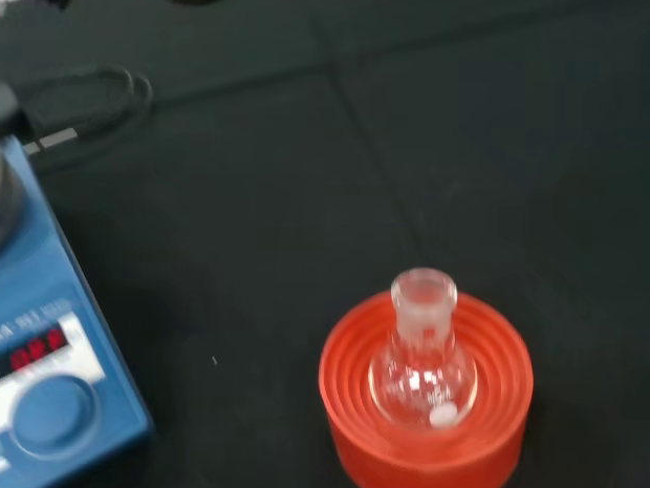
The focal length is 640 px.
Depth reading at the surface at (547,88) in m?
0.513 meters
i need the depth for the round-bottom flask at pixel (423,356)
Report lengths in m.
0.275 meters
Looking at this photo, is the surface at (99,44) farther from the camera than the surface at (429,251)? True or false?
true
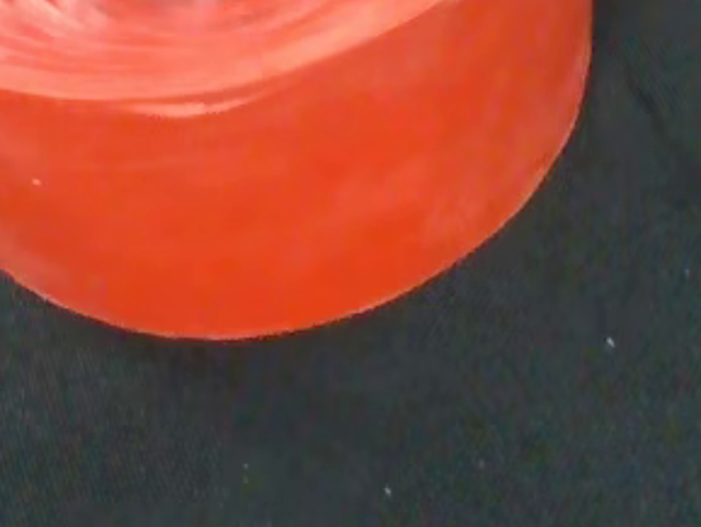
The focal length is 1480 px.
Depth reading at the surface at (238,185) in m?
0.155 meters
i need the depth for the surface at (585,465)
Report lengths in m.
0.170 meters
Looking at this photo, is the surface at (624,40) farther from the camera than the surface at (204,66)? True or false?
true
